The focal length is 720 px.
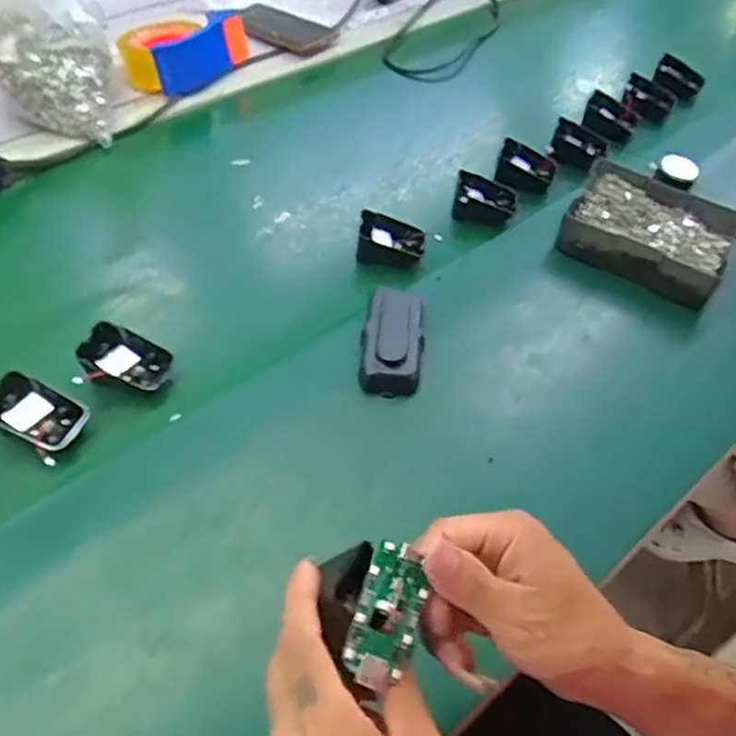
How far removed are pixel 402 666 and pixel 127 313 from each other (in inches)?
22.80

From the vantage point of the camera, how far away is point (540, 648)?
0.334 meters

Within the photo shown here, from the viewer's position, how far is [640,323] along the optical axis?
67.8 cm

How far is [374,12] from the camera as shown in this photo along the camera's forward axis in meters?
1.048

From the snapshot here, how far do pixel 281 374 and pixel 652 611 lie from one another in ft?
2.678

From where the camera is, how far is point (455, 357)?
2.075 feet

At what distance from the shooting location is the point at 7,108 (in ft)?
2.726

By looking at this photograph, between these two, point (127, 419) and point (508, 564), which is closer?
point (508, 564)

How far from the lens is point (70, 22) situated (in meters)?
0.729

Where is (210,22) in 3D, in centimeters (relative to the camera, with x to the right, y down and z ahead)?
(-19.9, -43.5, 89.7)

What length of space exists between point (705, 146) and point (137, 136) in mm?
731

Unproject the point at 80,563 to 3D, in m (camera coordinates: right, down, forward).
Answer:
(-0.194, 0.132, 0.496)

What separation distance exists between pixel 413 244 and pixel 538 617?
1.457 feet

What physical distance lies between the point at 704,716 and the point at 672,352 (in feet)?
1.218

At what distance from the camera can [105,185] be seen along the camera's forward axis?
2.727 ft

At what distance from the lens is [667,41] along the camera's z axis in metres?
1.459

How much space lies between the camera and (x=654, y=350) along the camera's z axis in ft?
2.149

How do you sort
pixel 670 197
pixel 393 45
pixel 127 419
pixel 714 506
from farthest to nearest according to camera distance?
1. pixel 714 506
2. pixel 393 45
3. pixel 670 197
4. pixel 127 419

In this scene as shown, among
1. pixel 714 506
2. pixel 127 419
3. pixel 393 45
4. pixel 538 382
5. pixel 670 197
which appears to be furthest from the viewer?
pixel 714 506

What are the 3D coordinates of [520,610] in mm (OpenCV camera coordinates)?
(71, 113, 337)

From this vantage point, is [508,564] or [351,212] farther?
[351,212]

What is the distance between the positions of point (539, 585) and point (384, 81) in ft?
2.673

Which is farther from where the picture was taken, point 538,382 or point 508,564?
point 538,382
